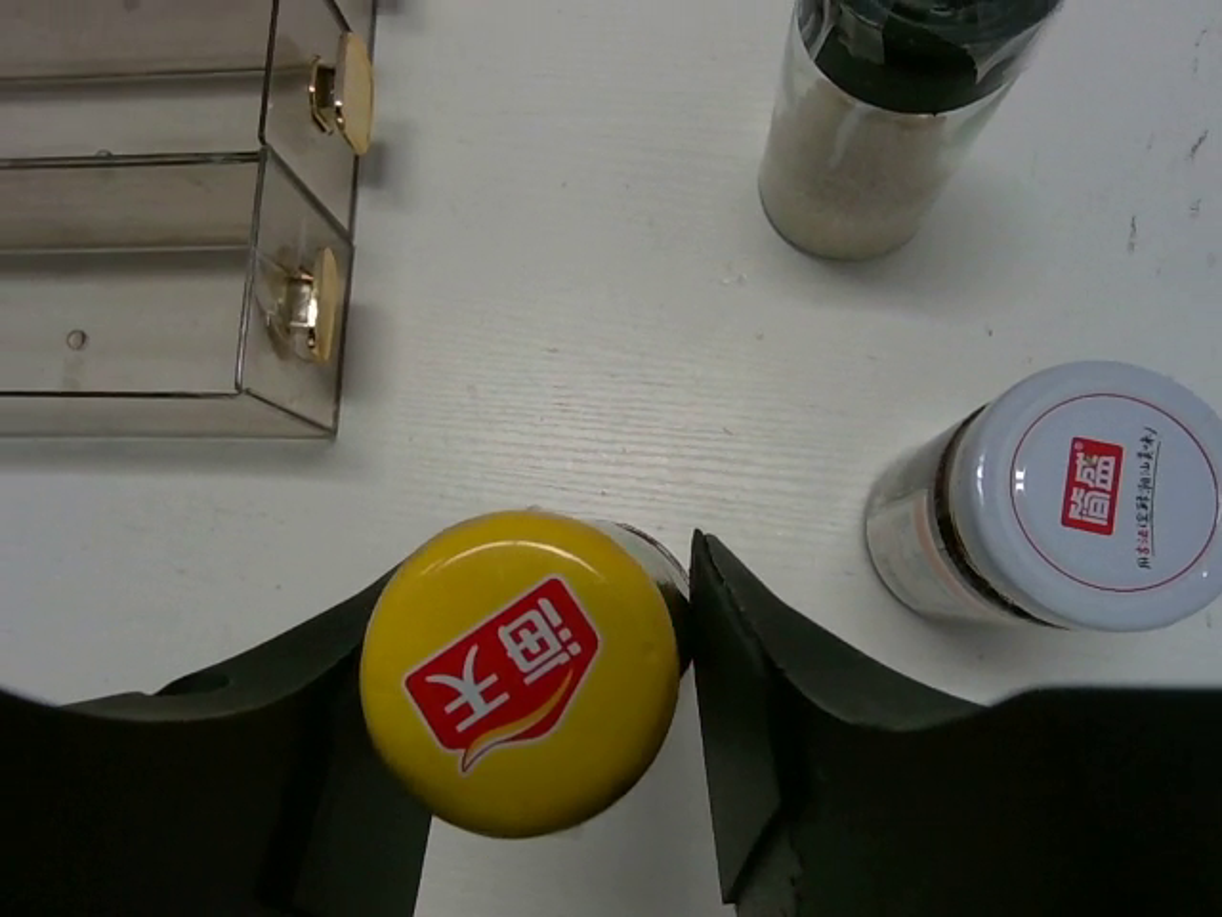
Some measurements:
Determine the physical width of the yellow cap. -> 0.034 meters
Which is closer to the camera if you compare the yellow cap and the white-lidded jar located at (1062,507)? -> The yellow cap
